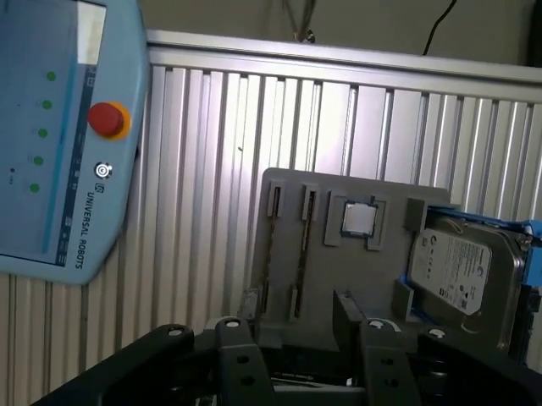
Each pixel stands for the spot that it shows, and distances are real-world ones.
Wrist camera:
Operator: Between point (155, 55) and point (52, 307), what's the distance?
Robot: around 30.2 centimetres
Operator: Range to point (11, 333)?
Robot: around 37.8 centimetres
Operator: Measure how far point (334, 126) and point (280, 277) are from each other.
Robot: around 17.6 centimetres
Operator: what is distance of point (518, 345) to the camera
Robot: around 22.7 centimetres
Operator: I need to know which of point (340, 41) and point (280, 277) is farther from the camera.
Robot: point (340, 41)
